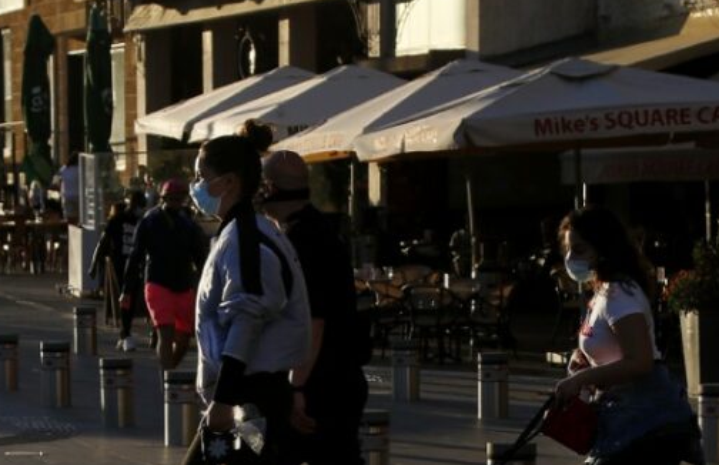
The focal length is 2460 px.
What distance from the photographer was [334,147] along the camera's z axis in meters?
22.7

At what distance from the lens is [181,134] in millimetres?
27768

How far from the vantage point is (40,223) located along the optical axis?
37.2 metres

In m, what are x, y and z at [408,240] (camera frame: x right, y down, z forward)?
(0.63, 0.10, 31.61)

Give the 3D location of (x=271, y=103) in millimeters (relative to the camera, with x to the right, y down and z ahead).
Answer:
(-937, -1379, 26325)

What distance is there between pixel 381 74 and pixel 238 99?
182 cm

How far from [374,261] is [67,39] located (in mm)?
19865

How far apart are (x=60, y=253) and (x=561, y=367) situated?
17.6 metres

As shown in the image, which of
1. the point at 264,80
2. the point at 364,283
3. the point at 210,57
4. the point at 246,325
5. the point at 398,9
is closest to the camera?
the point at 246,325

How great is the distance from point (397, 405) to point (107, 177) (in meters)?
13.3

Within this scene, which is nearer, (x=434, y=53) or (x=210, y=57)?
(x=434, y=53)

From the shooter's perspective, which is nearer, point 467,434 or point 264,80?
point 467,434

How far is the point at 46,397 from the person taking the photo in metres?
18.6

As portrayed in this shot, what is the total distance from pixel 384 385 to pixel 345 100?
655 centimetres

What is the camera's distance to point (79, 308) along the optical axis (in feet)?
76.5

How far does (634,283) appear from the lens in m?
8.99

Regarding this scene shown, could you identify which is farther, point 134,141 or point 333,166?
point 134,141

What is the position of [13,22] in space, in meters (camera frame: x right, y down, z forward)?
(-7.38, -4.49, 52.36)

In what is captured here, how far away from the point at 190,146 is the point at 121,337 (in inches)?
676

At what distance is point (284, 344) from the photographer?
8469 millimetres

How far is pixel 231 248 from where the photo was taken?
8.35m

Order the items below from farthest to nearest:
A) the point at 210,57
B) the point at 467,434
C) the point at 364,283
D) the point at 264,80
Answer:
the point at 210,57
the point at 264,80
the point at 364,283
the point at 467,434

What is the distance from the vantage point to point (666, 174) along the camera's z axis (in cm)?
2488
